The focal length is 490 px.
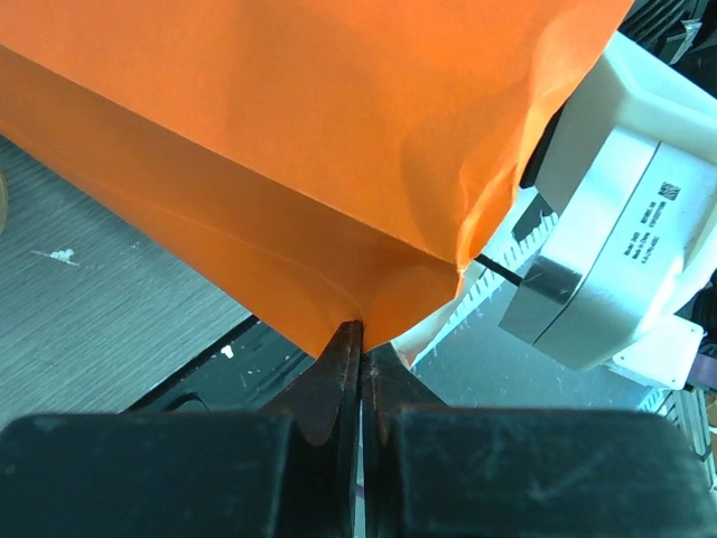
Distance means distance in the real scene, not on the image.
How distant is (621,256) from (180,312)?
0.924 feet

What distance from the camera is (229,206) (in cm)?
13.3

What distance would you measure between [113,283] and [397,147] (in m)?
0.247

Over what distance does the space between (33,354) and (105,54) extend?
0.218m

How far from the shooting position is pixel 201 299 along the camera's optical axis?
323 millimetres

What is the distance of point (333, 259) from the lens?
0.125 metres

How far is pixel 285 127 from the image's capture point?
112 mm

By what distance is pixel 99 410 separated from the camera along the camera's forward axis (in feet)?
0.986

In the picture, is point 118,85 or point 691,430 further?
point 691,430

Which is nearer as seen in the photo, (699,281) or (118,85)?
(699,281)

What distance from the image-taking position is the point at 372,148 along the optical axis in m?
0.106

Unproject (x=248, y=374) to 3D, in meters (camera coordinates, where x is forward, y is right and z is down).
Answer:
(0.348, -0.079, 0.076)

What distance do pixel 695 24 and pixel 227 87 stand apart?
13.7 centimetres

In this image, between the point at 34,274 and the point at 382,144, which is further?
the point at 34,274

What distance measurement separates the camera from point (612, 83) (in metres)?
0.106

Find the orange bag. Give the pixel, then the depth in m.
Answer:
(262,146), 0.114 m

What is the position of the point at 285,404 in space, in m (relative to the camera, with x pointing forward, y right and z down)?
(0.083, -0.013, 0.023)

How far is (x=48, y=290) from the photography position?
0.275 meters
